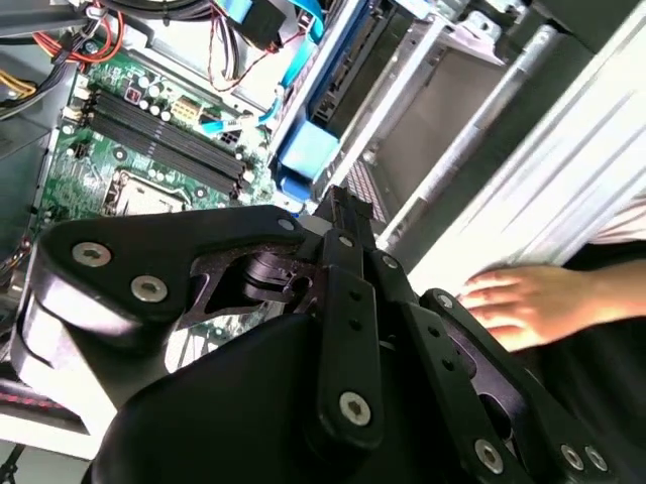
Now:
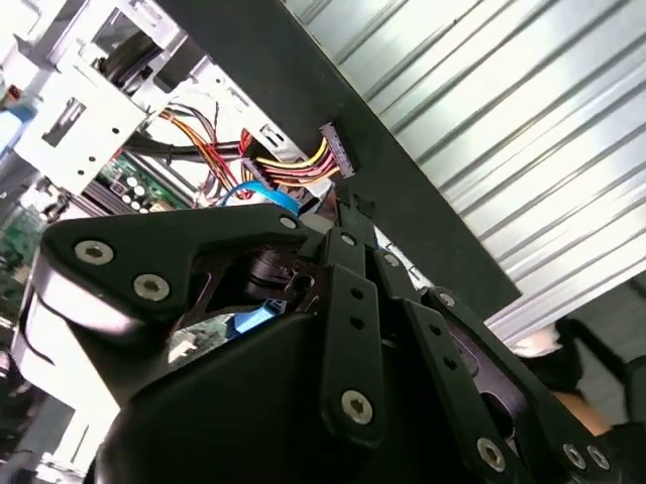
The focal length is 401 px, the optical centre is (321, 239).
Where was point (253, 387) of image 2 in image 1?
on the gripper
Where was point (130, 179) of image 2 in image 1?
[142, 81]
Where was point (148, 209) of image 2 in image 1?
[170, 110]
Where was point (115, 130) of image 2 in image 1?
out of view
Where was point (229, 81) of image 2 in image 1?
out of view
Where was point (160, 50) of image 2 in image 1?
out of view
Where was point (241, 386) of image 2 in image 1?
on the gripper
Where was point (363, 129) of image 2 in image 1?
out of view
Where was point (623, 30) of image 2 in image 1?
out of view
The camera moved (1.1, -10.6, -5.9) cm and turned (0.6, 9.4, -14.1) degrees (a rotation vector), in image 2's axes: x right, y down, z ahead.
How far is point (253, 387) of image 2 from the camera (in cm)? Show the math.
Same point in image 1: it moves with the camera, so can't triangulate
Depth ≈ 6.7 cm
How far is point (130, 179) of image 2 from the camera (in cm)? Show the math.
Same point in image 1: (142, 81)
Lens distortion: small
Corrected for the turn = (142, 81) rotated by (-0.6, -9.4, 14.1) degrees = (107, 22)
Parallax in y = 22 − 179 = -157 px
Pixels from centre = 22 − 239 = -217 px
Depth = (focal length × move down − pixels from centre × move ahead) ÷ parallax = (401 × (-10.6) − (-217) × (-5.9)) ÷ (-157) = (-4250.6 − 1280.3) ÷ (-157) = -5530.9 ÷ (-157) = 35.2 cm
